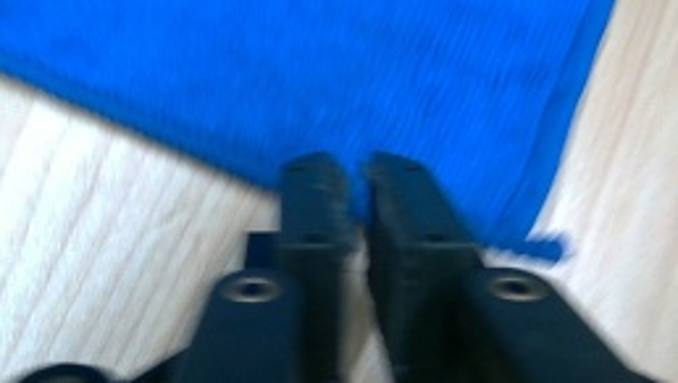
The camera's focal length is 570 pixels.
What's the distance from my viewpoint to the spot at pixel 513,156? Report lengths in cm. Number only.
12.0

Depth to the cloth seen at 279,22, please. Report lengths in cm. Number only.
12.8

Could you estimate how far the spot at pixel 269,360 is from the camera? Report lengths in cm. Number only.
6.2

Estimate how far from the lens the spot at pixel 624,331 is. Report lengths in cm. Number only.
11.8

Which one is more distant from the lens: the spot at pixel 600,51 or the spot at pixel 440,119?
spot at pixel 600,51

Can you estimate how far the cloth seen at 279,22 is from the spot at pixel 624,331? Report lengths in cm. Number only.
9.8

